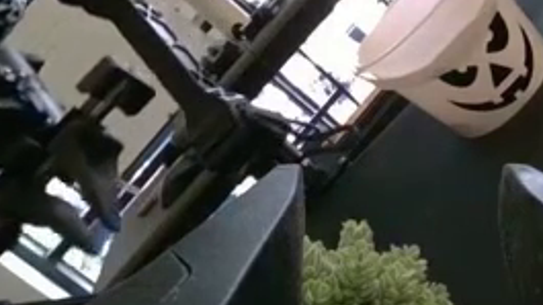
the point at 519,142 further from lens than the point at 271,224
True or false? True.
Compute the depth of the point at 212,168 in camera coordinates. Roughly 0.761 meters.
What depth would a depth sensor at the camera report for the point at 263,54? Roughly 1.209 meters.
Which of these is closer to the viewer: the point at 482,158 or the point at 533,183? The point at 533,183.
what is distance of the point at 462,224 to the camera Roughly 0.488 meters.
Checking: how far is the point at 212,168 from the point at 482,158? Roughly 0.332 meters.
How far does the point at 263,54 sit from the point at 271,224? Roughly 1.142 meters.
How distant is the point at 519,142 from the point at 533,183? Roughly 0.435 meters.
